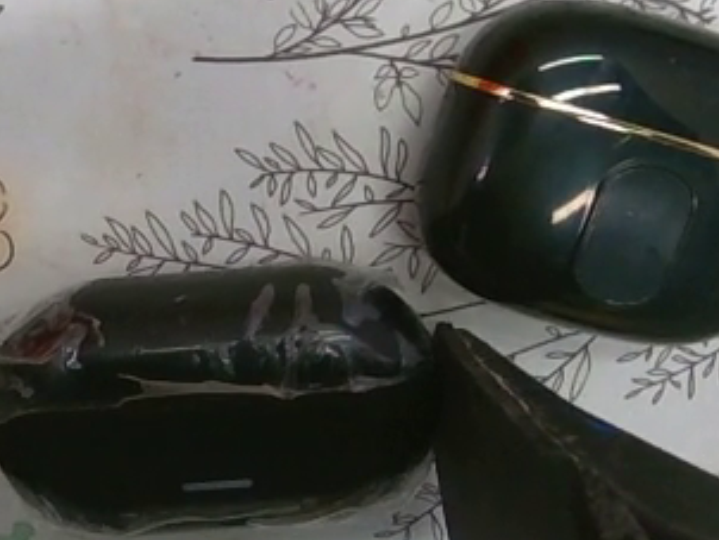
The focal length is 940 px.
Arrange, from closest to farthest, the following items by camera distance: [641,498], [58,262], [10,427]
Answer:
[641,498] < [10,427] < [58,262]

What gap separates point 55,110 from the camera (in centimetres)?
13.6

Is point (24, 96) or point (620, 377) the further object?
point (620, 377)

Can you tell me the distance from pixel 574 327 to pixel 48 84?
0.09 meters

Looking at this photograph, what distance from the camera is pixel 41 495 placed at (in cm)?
12.6

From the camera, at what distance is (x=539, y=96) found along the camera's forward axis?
4.92 inches

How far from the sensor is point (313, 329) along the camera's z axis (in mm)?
126

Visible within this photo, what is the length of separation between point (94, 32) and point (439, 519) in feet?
0.33

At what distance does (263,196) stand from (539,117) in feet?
0.14

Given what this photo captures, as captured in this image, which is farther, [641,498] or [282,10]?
[282,10]

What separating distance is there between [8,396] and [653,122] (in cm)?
9.2

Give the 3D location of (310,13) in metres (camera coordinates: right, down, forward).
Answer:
(-0.007, -0.038, 0.138)

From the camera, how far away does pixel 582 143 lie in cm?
12.6

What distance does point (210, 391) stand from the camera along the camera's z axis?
4.85 inches

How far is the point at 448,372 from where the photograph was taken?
13.8 centimetres

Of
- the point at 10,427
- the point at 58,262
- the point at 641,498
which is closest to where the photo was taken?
the point at 641,498

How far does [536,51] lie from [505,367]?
0.04 meters

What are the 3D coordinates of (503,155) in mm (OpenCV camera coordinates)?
(19, -15, 126)

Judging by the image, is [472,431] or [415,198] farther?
[415,198]

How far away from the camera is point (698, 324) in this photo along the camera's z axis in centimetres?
13.9

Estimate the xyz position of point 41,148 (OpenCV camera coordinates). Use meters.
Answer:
(-0.049, -0.019, 0.138)

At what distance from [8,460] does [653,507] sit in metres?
0.08

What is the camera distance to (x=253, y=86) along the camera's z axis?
14.0cm
